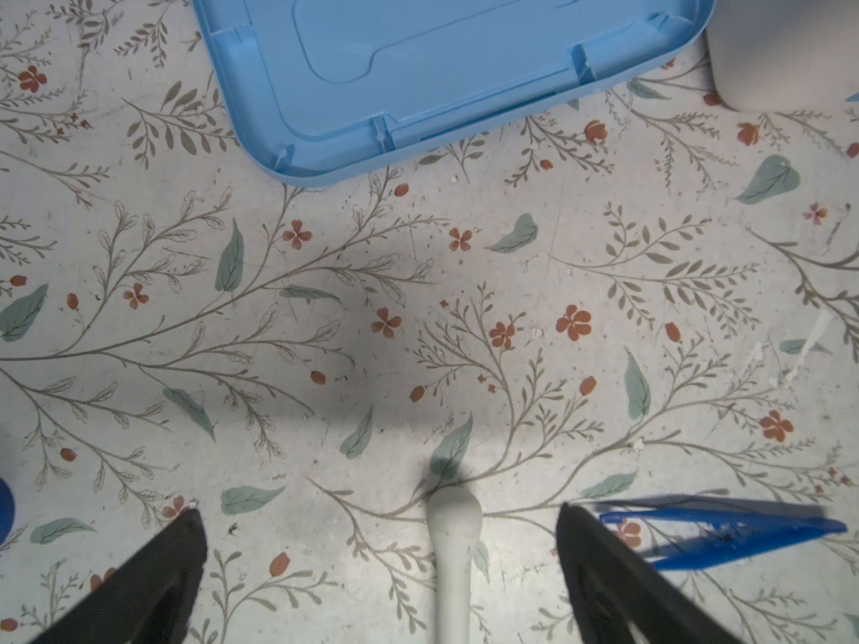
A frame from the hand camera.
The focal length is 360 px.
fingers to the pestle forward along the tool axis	4.2 centimeters.
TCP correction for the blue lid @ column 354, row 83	1.1 centimeters left, 10.7 centimeters up.
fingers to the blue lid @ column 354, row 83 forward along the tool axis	15.6 centimeters.
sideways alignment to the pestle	3.2 centimeters right.
